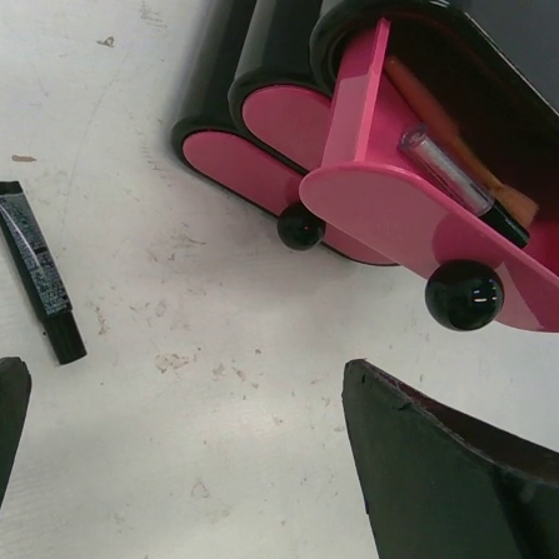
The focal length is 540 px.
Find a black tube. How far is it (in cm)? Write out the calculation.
Pixel: (36, 268)
Opposite edges: (1, 182), (74, 360)
Apparent size = sqrt((74 - 1)^2 + (360 - 182)^2) = 192 px
Real size: about 9.7 cm
Depth = focal length * real size / apparent size = 540 * 9.7 / 192 = 27.3 cm
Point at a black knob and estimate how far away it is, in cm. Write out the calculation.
Pixel: (464, 294)
Opposite edges: (464, 261), (464, 330)
Apparent size = 330 - 261 = 69 px
Real size: about 2.8 cm
Depth = focal length * real size / apparent size = 540 * 2.8 / 69 = 21.9 cm
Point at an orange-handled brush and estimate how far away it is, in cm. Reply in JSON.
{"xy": [439, 119], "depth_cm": 24.6}
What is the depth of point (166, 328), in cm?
32.4
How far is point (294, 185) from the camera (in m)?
0.323
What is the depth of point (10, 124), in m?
0.284
